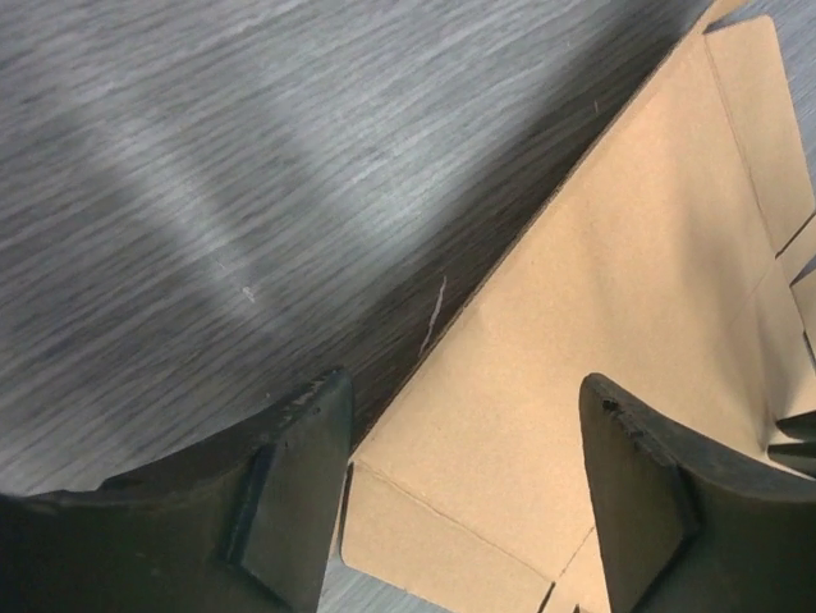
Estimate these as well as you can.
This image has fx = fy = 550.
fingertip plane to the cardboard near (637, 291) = 7 cm
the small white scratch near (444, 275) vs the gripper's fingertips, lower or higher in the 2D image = higher
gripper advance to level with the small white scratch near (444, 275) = 4 cm
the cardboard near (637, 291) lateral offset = right by 7 cm
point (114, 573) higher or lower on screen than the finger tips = lower
